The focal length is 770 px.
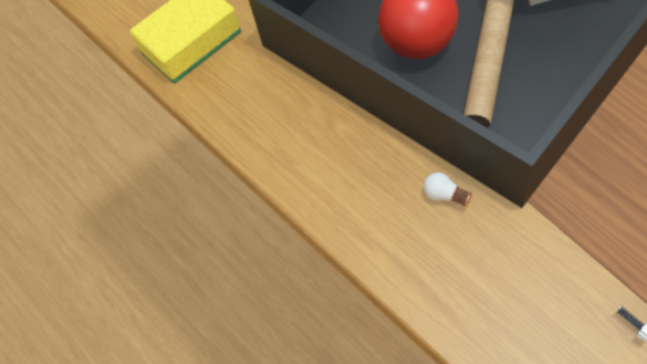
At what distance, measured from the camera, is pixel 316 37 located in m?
0.67

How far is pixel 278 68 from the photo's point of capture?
0.75 metres

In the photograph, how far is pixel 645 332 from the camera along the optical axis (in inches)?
22.53

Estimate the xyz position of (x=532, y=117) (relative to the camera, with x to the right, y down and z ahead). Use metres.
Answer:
(0.187, -0.058, 0.687)

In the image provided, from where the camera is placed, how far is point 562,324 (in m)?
0.60

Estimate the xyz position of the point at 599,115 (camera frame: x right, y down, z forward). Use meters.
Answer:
(0.246, -0.059, 0.681)

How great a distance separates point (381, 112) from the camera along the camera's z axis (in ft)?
2.28

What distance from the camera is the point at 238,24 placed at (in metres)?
0.77

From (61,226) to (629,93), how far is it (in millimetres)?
1327

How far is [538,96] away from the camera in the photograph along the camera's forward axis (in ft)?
2.29

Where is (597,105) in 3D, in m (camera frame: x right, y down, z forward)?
(0.242, -0.067, 0.674)

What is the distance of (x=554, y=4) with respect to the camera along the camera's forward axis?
29.23 inches

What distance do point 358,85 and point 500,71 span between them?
131 millimetres

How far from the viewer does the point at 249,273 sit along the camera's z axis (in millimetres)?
1590
